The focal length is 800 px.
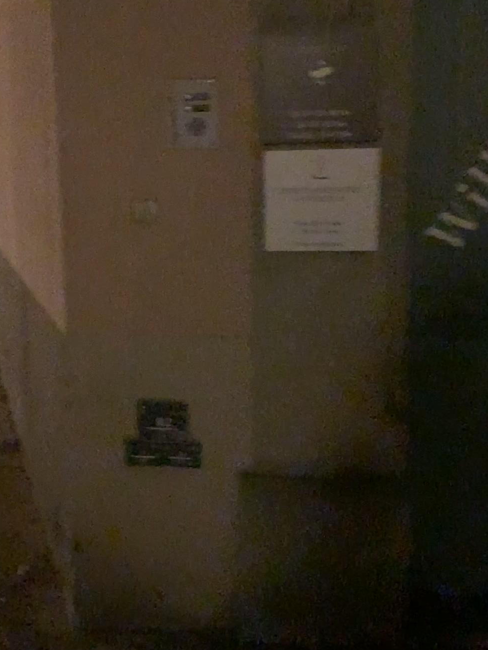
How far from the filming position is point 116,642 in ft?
7.82

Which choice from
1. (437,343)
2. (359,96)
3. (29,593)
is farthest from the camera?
(29,593)

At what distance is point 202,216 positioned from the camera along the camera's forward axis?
2206mm

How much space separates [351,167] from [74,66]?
80 cm

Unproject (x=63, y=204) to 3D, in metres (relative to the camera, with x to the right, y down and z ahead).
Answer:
(-0.51, -0.34, 2.23)

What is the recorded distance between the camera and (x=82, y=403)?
2368 mm

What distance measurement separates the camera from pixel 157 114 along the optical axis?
2.16m

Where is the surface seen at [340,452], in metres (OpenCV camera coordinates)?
(0.27, 0.36, 2.30)

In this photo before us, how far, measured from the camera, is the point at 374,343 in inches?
88.6

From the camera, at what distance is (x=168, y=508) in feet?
7.85

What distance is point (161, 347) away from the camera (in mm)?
2291

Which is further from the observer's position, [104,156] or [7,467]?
[7,467]

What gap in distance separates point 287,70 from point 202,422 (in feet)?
3.31

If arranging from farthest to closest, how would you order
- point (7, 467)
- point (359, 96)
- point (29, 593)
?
point (7, 467), point (29, 593), point (359, 96)

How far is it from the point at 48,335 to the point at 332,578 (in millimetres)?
1077

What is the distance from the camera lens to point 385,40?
210cm

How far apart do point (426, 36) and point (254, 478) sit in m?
1.33

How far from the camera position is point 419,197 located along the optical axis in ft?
7.52

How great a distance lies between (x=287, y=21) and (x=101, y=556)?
1638mm

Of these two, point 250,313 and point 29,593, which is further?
point 29,593

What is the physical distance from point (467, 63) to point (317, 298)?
2.56 feet

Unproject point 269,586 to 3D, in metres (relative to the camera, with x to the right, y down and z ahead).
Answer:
(0.07, 0.75, 2.35)

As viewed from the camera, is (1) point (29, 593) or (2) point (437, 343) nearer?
(2) point (437, 343)
